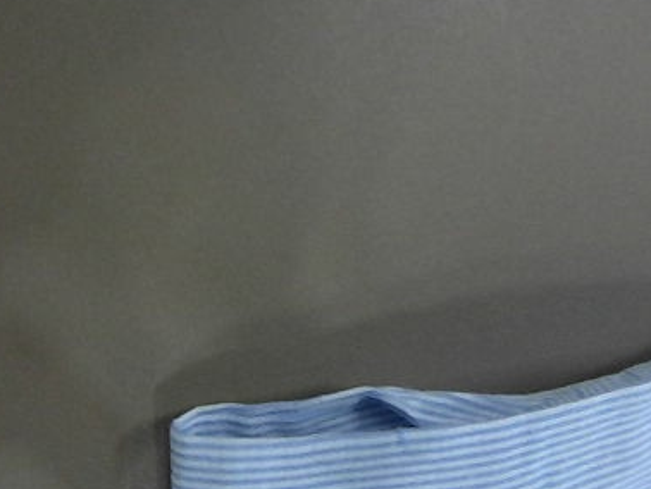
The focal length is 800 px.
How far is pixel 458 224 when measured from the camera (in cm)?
20.2

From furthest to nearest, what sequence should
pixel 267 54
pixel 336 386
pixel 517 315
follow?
1. pixel 517 315
2. pixel 336 386
3. pixel 267 54

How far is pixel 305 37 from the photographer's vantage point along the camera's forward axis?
17.4cm

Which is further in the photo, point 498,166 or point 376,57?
point 498,166

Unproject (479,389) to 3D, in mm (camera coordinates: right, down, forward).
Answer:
(40, 38, 215)

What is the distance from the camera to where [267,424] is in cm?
18.3

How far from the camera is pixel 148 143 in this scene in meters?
0.16

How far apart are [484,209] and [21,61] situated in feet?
0.38

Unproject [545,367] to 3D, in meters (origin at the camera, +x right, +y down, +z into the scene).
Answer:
(0.060, 0.034, 0.225)

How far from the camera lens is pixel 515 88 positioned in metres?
0.20

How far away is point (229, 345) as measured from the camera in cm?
17.8

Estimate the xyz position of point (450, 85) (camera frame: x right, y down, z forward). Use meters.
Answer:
(0.030, -0.038, 0.194)

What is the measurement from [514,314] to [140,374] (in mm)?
101

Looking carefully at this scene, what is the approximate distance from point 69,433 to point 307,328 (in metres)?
0.06

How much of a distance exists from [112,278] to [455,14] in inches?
3.96

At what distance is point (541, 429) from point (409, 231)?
60 mm

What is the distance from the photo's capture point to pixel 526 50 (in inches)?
7.97

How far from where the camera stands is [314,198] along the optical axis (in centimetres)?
18.2

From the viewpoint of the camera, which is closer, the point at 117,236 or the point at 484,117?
the point at 117,236

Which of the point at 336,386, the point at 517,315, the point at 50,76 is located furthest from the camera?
the point at 517,315

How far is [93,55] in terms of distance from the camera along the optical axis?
0.504ft

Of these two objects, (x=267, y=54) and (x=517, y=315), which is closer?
(x=267, y=54)

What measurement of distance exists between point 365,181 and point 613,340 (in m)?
0.10
